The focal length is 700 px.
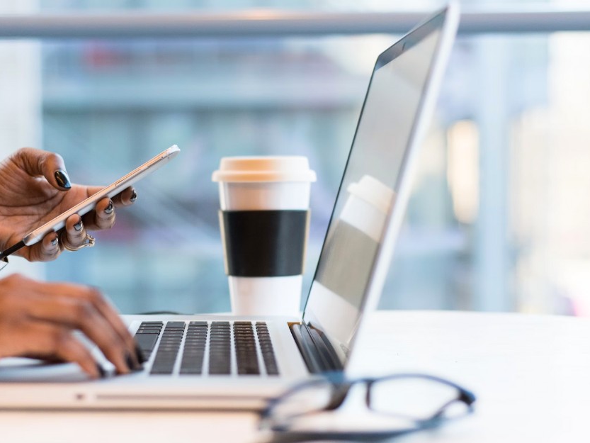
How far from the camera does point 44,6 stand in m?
2.10

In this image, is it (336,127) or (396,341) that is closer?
(396,341)

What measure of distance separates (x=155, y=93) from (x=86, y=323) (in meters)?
2.06

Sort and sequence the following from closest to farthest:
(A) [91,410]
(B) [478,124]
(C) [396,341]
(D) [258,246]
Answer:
(A) [91,410]
(C) [396,341]
(D) [258,246]
(B) [478,124]

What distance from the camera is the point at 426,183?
7.89ft

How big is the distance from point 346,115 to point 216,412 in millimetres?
2121

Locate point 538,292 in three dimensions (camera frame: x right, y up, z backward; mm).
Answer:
(787, -229, -2300)

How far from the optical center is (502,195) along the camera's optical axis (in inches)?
79.5

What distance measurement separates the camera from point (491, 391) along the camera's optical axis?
45 cm

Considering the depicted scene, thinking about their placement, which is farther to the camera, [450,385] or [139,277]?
[139,277]

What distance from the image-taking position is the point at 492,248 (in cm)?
205

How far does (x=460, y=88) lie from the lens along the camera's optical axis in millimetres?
2332

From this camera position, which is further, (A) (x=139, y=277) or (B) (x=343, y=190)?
(A) (x=139, y=277)

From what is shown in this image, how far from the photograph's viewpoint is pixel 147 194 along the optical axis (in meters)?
2.30

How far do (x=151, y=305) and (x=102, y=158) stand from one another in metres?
0.60

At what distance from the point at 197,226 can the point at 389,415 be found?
194 cm

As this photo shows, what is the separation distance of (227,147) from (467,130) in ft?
2.61

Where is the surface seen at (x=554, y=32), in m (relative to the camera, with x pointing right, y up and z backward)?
(0.36, 0.26, -0.98)

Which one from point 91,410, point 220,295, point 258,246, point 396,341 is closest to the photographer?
point 91,410

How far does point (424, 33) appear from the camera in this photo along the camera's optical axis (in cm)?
50

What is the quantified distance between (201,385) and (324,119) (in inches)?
82.7

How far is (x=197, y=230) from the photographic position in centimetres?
230

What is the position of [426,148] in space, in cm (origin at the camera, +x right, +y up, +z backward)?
(42, 24, -228)
